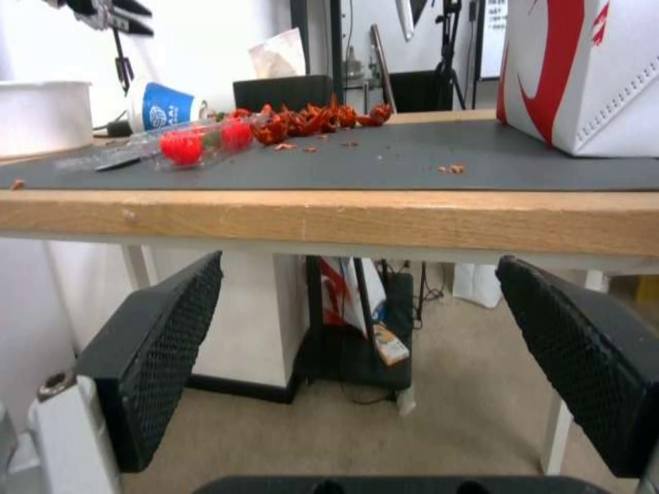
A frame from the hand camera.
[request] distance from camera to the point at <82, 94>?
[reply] 62.6 cm
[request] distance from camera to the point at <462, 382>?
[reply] 121.2 cm
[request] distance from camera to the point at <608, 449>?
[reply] 7.6 cm
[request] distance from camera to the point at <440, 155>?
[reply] 33.1 cm
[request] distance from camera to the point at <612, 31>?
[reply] 25.1 cm
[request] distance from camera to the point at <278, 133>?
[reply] 48.2 cm
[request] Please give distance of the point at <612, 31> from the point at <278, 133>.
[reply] 37.1 cm
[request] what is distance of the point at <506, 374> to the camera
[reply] 122.1 cm
